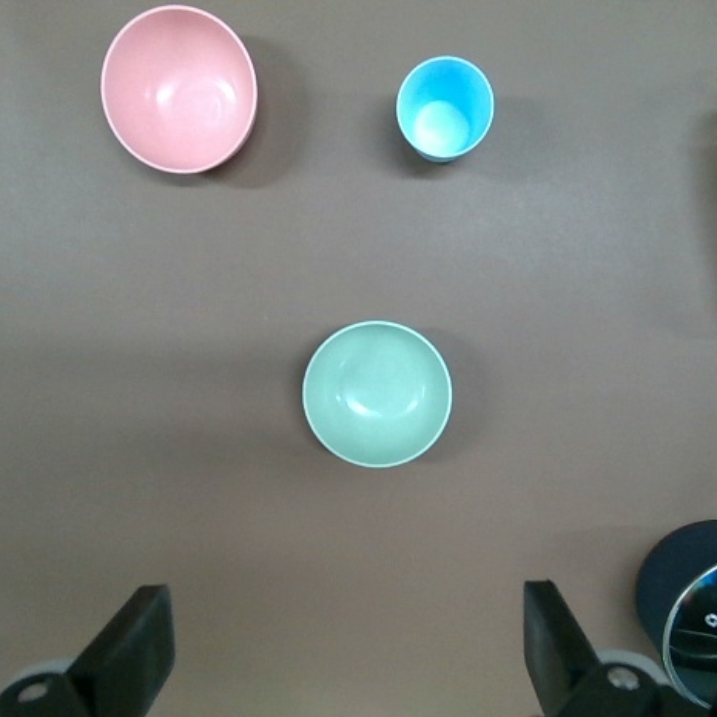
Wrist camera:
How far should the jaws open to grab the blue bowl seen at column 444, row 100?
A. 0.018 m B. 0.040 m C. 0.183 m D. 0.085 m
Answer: D
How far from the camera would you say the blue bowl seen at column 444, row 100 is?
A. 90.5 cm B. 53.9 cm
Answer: B
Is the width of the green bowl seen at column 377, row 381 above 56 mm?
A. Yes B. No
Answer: A
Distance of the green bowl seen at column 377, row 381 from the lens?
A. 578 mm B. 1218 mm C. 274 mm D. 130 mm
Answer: A
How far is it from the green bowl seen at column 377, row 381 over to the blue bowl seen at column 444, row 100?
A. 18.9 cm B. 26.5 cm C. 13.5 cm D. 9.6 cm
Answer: B
